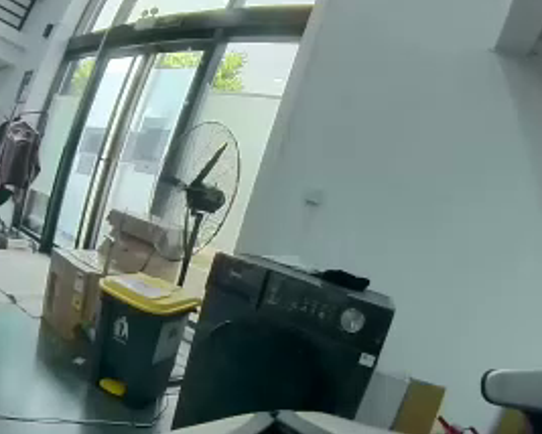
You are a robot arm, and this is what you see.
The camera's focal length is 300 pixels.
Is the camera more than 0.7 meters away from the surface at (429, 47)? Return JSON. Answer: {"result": true}
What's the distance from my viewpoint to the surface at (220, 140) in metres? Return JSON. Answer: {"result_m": 1.58}
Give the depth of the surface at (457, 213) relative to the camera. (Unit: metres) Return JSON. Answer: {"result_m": 1.45}
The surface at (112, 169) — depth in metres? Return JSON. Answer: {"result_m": 2.83}
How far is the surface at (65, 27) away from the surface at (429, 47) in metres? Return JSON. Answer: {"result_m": 4.43}
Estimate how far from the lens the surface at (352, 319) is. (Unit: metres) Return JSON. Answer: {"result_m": 0.80}
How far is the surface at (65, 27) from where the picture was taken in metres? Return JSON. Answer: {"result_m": 3.48}
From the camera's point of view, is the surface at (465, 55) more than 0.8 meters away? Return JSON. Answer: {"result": true}
